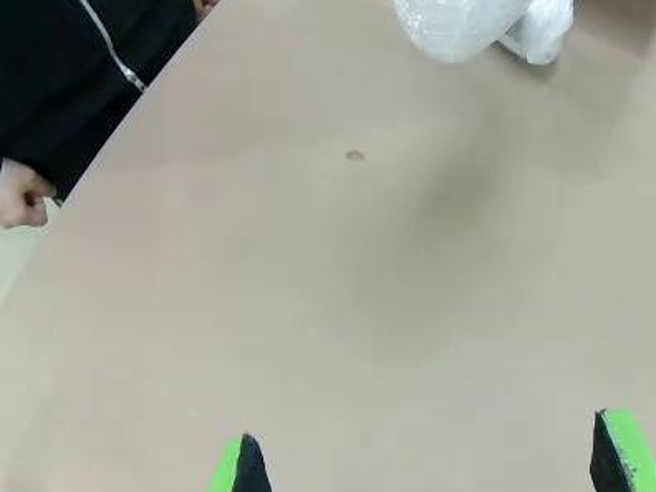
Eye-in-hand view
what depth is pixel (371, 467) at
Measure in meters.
0.440 meters or so.
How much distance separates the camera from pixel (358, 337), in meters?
Maybe 0.479 meters.
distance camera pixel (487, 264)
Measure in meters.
I'd say 0.486 meters.
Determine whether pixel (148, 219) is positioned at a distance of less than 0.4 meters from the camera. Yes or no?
no
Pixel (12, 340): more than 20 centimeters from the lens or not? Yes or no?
yes
